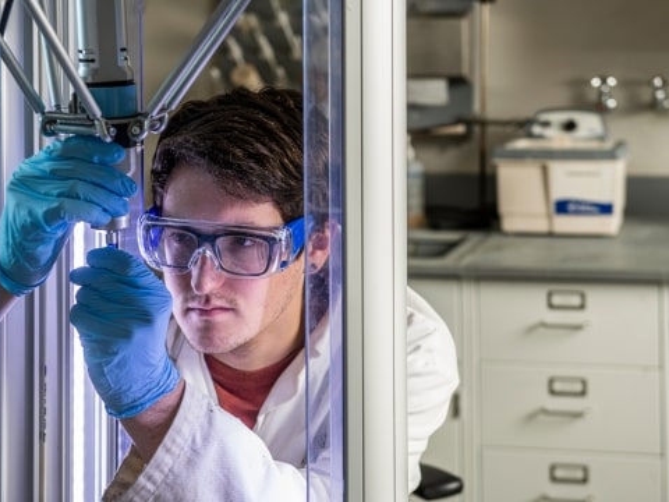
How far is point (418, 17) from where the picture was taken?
3620mm

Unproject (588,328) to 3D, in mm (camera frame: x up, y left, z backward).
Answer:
(-170, -560, -3014)

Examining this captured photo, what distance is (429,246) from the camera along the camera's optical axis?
11.3 ft

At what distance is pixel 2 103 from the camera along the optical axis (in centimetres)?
99

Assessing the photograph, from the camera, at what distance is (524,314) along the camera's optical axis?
3.04m

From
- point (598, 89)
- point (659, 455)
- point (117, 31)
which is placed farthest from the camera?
point (598, 89)

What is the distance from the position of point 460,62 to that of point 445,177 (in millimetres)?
313

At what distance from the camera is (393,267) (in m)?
0.92

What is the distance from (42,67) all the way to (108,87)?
152 mm

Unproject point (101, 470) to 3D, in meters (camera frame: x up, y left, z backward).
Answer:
(-0.17, 0.19, -1.08)

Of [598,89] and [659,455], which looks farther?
[598,89]

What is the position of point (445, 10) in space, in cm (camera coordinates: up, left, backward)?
(62, -29, -354)

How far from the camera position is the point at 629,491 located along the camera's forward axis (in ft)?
9.93

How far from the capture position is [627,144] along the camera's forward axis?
3583 mm

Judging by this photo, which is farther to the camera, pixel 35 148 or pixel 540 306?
pixel 540 306

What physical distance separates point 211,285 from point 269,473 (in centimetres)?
14

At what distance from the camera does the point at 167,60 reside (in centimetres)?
100

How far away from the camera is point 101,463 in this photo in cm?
108

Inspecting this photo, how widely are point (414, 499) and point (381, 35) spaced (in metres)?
2.26

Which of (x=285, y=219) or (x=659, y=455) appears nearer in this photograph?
(x=285, y=219)

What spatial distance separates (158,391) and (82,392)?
0.26 feet

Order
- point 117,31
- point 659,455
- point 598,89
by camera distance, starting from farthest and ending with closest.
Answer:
point 598,89, point 659,455, point 117,31

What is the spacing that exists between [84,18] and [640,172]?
2821 mm
